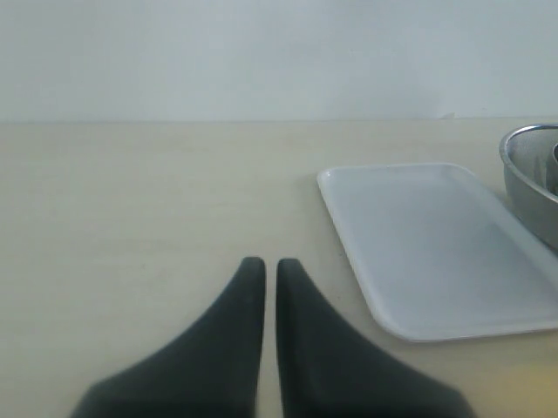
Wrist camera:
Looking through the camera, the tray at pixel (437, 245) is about 42.1 centimetres away.
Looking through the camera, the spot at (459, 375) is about 30.0 centimetres away.
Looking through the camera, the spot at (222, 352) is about 6.9 centimetres away.
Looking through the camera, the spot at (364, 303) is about 35.5 centimetres away.
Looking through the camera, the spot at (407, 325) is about 33.7 centimetres away.
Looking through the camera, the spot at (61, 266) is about 38.2 centimetres away.
